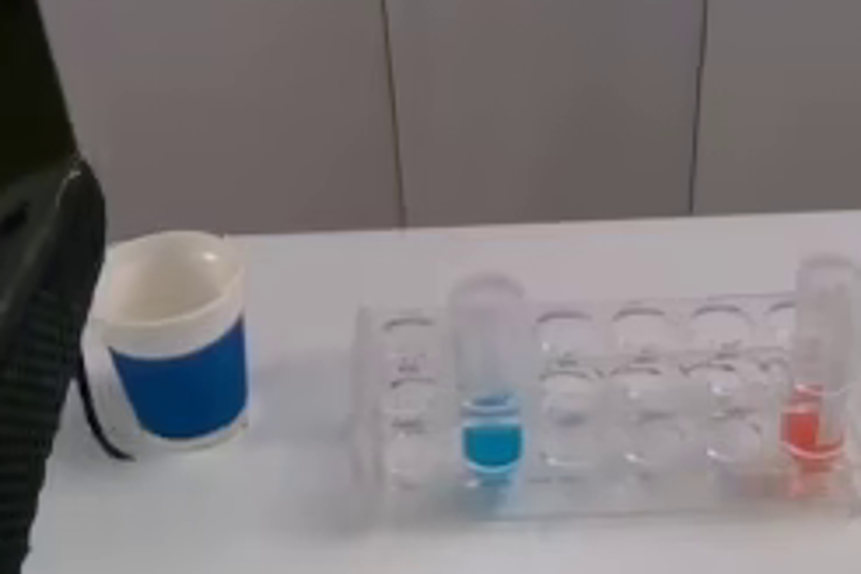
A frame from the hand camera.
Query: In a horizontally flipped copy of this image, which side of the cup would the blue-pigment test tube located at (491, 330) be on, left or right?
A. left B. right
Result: A
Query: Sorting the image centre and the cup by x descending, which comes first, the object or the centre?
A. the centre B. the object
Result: A
